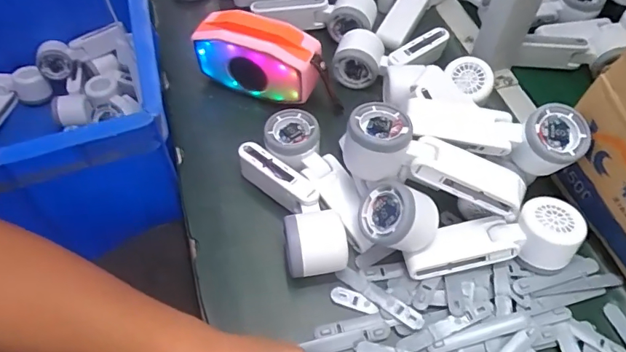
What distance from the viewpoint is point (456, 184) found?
0.422m

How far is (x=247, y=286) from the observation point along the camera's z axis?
1.510ft

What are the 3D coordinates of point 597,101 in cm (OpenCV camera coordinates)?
(26.5, -6.9, 42.6)

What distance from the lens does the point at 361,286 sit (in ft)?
1.487

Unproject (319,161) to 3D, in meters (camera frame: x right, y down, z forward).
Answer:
(0.007, -0.015, 0.489)

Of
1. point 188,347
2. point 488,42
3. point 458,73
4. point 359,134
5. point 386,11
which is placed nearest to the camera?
point 188,347

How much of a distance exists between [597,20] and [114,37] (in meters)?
0.793

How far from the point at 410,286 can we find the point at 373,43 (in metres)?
0.312

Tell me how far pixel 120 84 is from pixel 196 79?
1.134 ft

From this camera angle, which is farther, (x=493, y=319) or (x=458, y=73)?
(x=458, y=73)

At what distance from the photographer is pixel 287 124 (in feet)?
1.637

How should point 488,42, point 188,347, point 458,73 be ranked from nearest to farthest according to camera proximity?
1. point 188,347
2. point 458,73
3. point 488,42

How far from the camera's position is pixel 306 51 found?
516 millimetres

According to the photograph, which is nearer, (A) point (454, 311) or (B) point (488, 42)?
(A) point (454, 311)

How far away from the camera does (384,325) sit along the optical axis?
0.431 metres

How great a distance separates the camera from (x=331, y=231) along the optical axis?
1.457ft

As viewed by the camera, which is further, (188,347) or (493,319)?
(493,319)

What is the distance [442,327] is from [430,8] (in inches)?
18.34

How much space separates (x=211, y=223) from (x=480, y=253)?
269mm

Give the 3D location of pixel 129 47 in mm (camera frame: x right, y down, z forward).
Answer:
(-337, -235, 856)

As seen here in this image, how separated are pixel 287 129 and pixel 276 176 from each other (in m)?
0.055

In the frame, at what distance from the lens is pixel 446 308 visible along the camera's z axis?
0.438 meters

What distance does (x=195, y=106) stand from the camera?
0.574m
